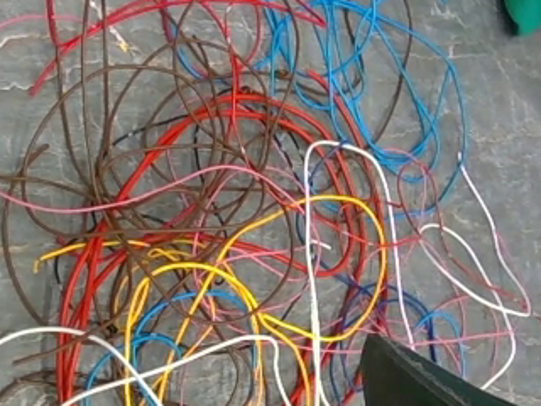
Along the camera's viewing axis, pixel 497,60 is 53.0 cm out.
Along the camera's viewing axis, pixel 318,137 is 40.3 cm out.
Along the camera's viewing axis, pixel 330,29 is 43.0 cm out.
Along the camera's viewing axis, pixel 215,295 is 31.0 cm out.
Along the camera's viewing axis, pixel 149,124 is 33.4 cm out.
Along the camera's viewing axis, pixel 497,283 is 47.5 cm out.
